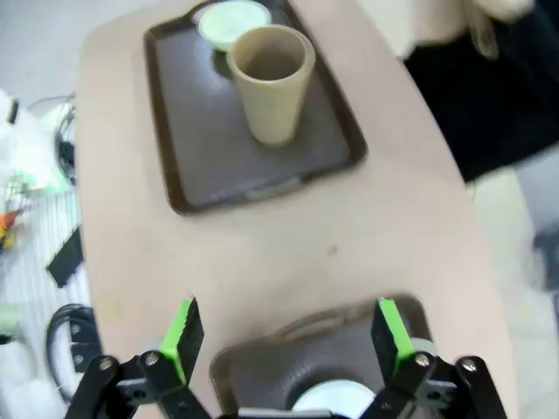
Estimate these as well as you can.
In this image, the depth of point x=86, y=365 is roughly 0.490 m.
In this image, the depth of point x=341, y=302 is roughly 0.404 m.
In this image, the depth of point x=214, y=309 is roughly 0.400 m.
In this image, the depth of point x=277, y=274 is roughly 0.413 m.
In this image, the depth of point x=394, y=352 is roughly 0.101 m.
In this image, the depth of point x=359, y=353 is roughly 0.384 m.
